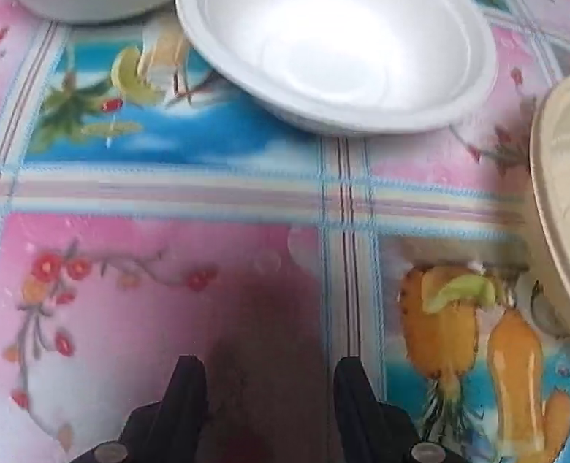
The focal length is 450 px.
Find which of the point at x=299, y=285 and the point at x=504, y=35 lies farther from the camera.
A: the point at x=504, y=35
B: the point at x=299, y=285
A
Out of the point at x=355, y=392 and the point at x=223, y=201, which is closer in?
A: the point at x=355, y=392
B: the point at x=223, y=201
A
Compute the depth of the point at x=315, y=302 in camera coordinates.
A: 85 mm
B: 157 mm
B
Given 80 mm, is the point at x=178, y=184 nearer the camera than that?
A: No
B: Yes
A
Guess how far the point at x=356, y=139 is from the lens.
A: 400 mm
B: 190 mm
B
